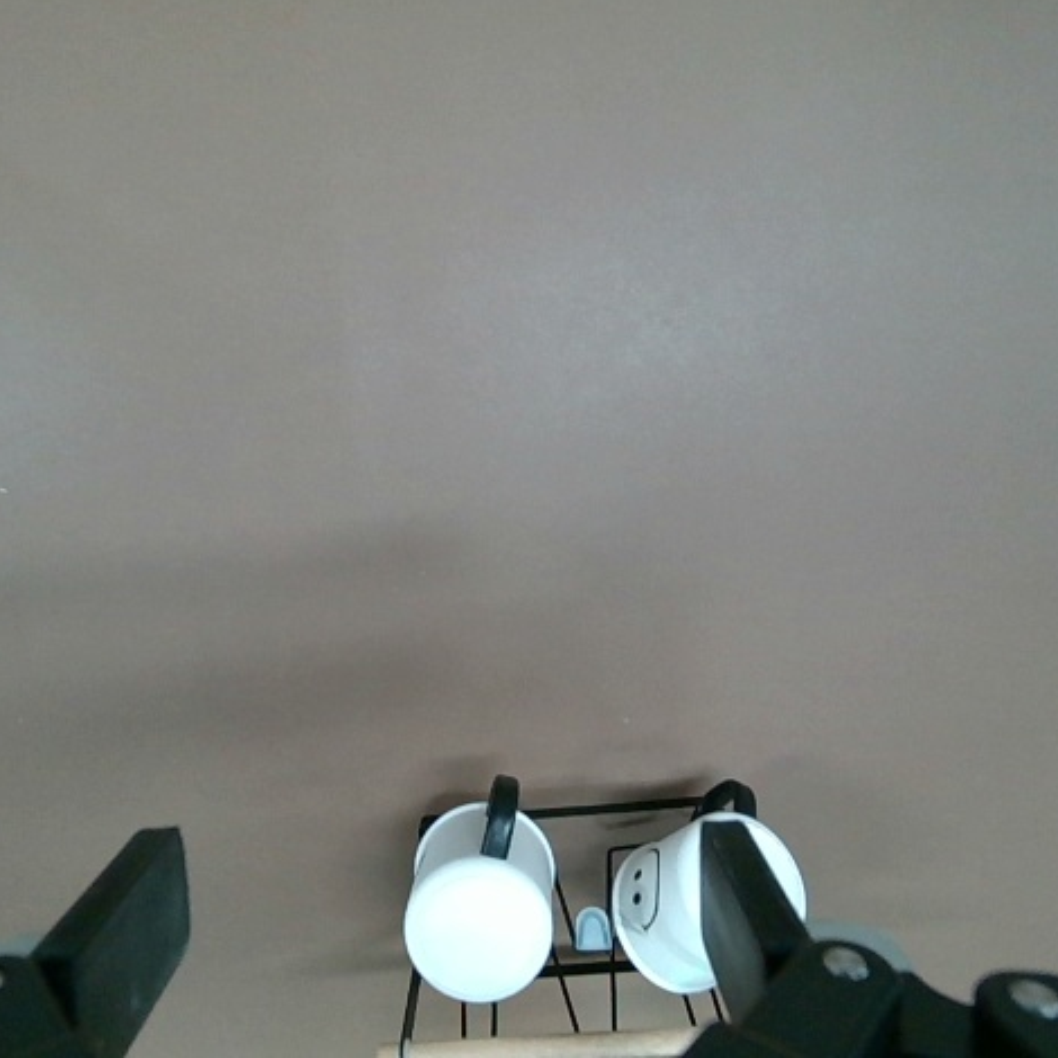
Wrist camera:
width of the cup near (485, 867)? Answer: Approximately 8.1 centimeters.
